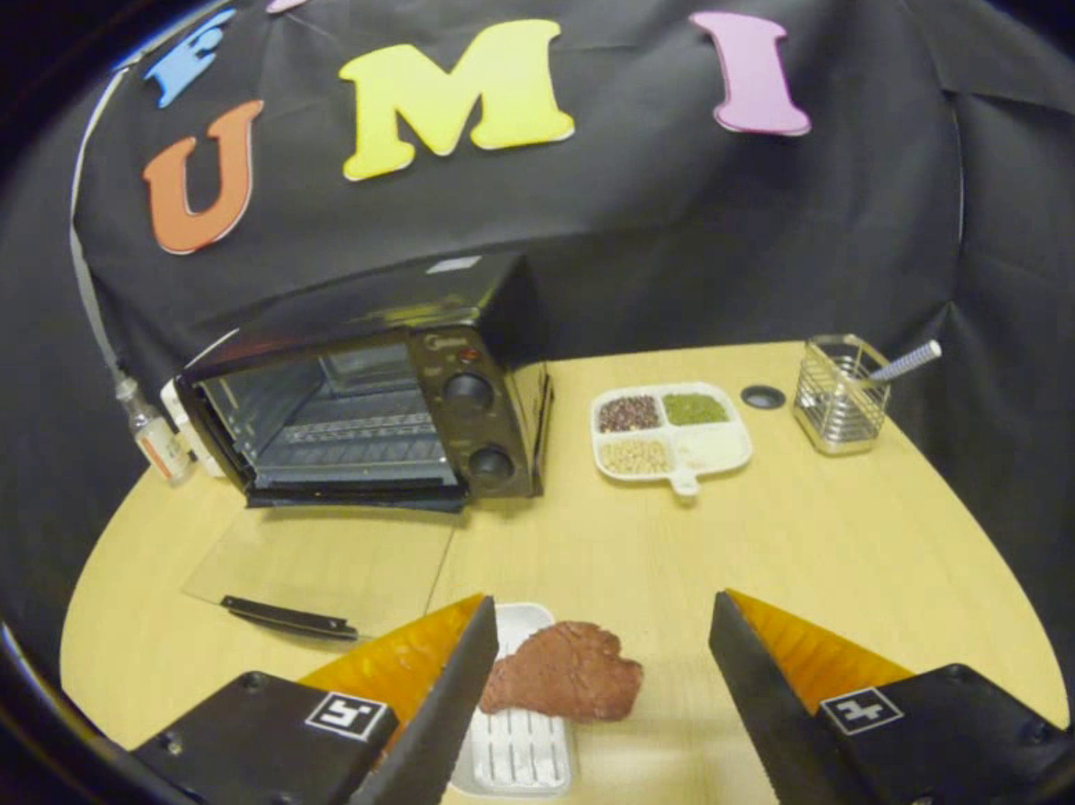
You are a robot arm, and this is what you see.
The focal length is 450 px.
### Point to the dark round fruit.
I don't see the dark round fruit anywhere in the frame.

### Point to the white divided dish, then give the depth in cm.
(x=724, y=446), 42.9 cm

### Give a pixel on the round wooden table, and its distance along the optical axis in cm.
(x=842, y=546), 32.2 cm

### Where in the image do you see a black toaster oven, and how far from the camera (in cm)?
(x=372, y=401), 49.7 cm

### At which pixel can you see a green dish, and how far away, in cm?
I can't tell, because I don't see any green dish.

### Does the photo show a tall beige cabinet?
No.

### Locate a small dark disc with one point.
(x=763, y=396)

